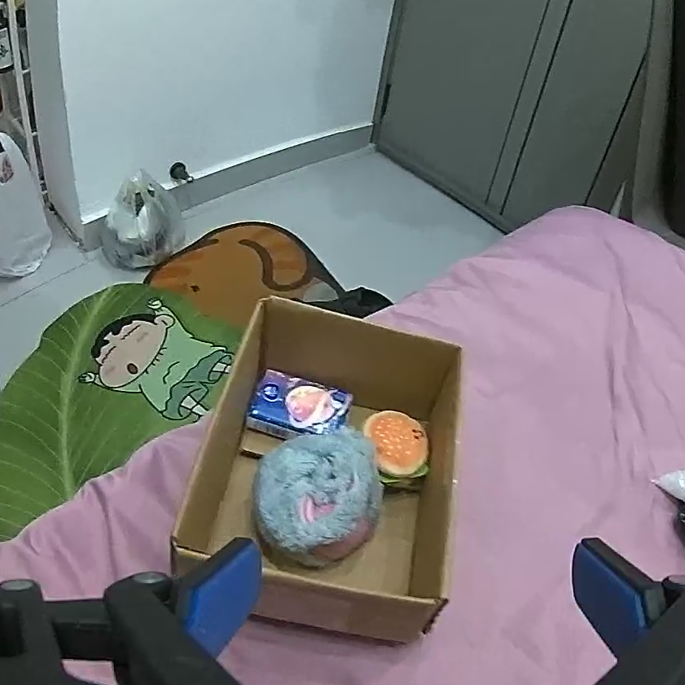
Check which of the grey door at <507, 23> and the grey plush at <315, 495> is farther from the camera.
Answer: The grey door is the farther one.
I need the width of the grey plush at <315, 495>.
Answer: I'd put it at 84 mm.
